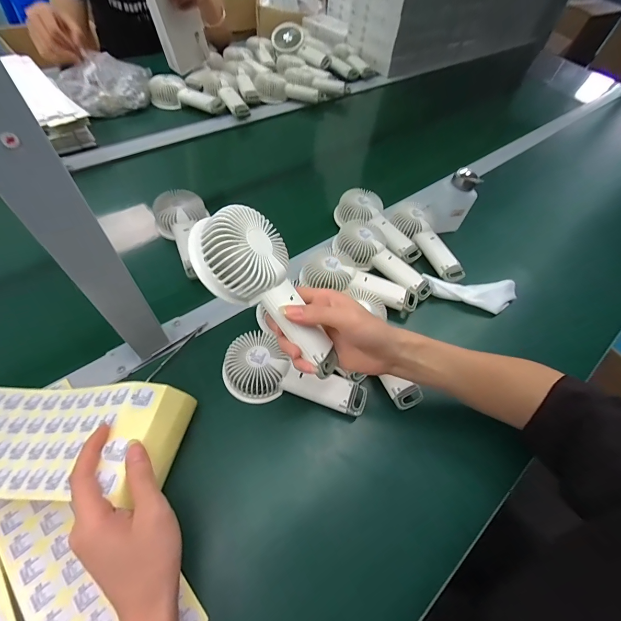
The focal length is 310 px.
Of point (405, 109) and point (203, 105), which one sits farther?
point (405, 109)

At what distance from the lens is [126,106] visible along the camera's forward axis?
0.693 metres

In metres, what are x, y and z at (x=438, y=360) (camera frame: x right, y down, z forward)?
(0.136, 0.054, 0.326)

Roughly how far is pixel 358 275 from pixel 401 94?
132.8cm

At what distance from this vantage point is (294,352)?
0.961ft

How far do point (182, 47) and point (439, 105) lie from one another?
1.139m

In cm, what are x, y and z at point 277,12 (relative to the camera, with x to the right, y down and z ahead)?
(-18.8, -175.1, 191.0)

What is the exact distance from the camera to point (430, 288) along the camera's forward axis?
50.6 cm

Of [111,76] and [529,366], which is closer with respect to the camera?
[529,366]

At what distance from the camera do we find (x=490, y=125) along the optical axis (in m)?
1.363

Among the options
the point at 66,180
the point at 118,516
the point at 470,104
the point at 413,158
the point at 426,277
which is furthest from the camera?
the point at 413,158

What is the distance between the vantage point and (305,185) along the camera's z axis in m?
1.477

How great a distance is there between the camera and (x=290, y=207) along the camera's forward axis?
1559 millimetres

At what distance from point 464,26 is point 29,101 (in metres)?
1.274

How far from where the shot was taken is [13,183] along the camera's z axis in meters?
0.195

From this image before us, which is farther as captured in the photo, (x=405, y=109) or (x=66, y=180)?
(x=405, y=109)

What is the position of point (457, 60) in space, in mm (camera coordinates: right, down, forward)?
(543, -918, 1169)

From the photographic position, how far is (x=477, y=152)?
147.5cm

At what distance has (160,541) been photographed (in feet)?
0.824

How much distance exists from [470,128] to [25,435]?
1738 millimetres

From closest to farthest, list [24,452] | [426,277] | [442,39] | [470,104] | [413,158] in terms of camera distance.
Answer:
[24,452] → [426,277] → [442,39] → [470,104] → [413,158]

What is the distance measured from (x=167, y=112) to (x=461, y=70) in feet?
3.770

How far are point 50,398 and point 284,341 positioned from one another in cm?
28.4
